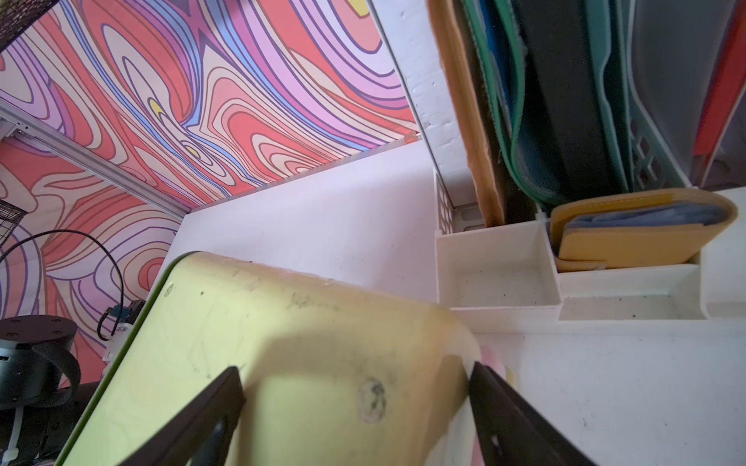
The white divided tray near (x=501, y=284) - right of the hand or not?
yes

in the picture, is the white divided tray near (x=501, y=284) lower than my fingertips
no

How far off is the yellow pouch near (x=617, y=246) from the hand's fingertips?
7.3 inches

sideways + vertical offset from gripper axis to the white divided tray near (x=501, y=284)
right: 5.7 inches and down: 3.1 inches

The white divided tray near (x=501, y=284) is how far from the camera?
10.8 inches

